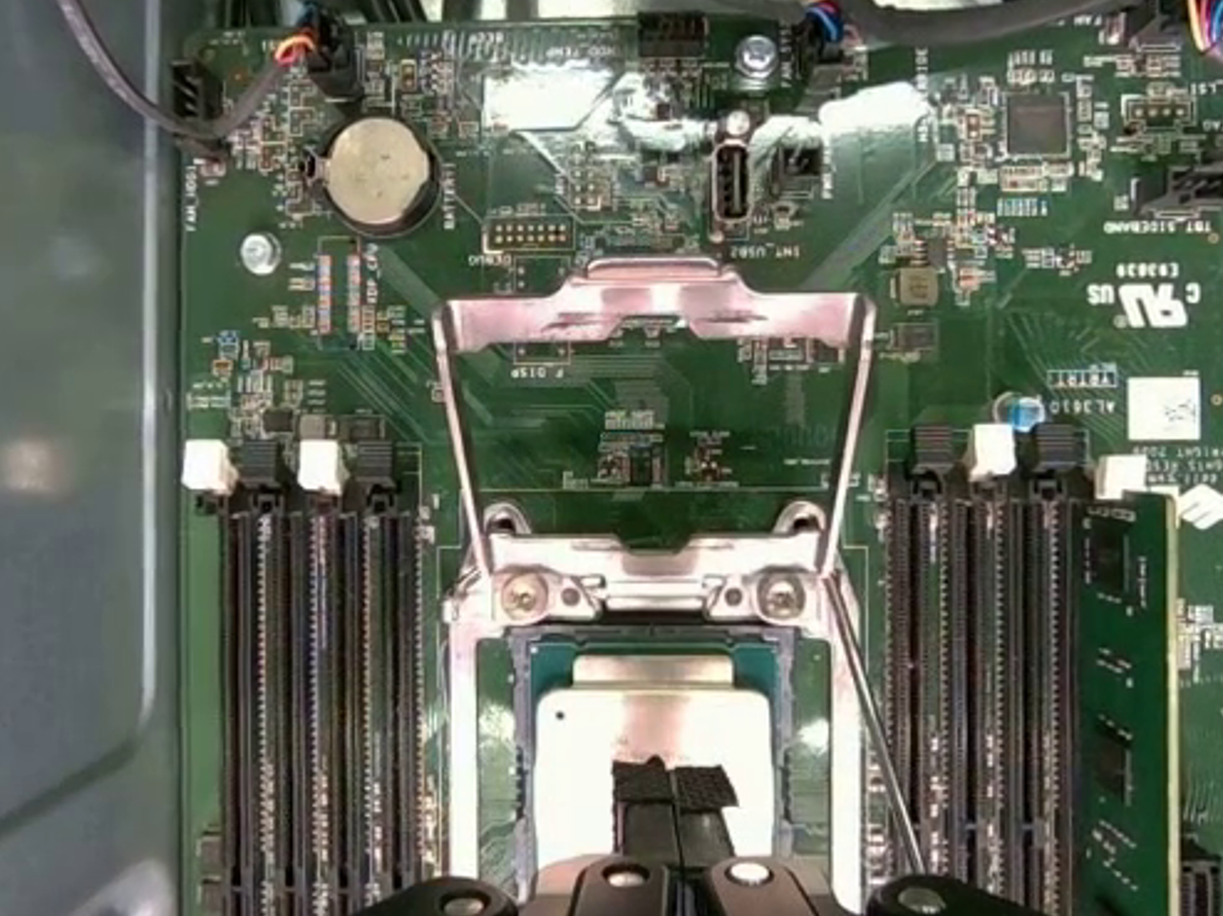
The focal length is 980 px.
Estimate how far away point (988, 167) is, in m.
0.18
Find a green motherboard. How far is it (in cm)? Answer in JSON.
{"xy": [1120, 544], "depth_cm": 16.1}
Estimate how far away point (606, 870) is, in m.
0.11
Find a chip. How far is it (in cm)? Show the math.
Pixel: (1038, 117)
Edge pixels: (1005, 124), (1067, 124)
Size in pixels = 1067 - 1005 = 62 px
Actual size ≈ 1.1 cm
Distance from the camera = focal length · actual size / size in pixels = 980 · 1.1 / 62 = 17.4 cm
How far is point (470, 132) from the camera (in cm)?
18.6
